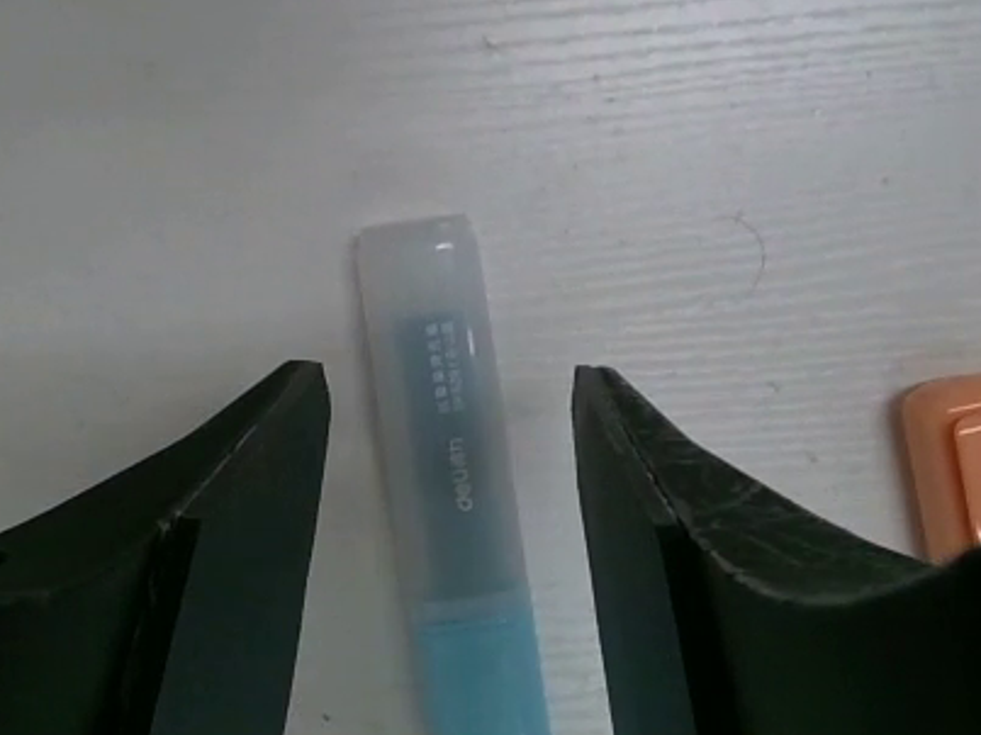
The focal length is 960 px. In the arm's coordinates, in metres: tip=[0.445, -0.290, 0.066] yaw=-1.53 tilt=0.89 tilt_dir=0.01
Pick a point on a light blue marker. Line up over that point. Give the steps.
Light blue marker: at (453, 509)
Going straight down, the gripper lands at: (445, 363)
Gap right in the image ≈ 0.001 m
Gap up in the image ≈ -0.027 m
Image right, in the arm's axes = (cos(yaw), sin(yaw)) = (cos(-1.53), sin(-1.53)) = (0.041, -0.999)
Image up, in the arm's axes = (-sin(yaw), cos(yaw)) = (0.999, 0.041)
Move = gap right * image right + gap up * image up = 0.001 * (0.041, -0.999) + (-0.027) * (0.999, 0.041) = (-0.027, -0.002) m
Target = tip + move = (0.445, -0.290) + (-0.027, -0.002) = (0.418, -0.292) m
Length of the move = sqrt((-0.027)^2 + (-0.002)^2) = 0.027 m
Lined up before the move (within 0.02 m)? 0.027 >= 0.02, so no
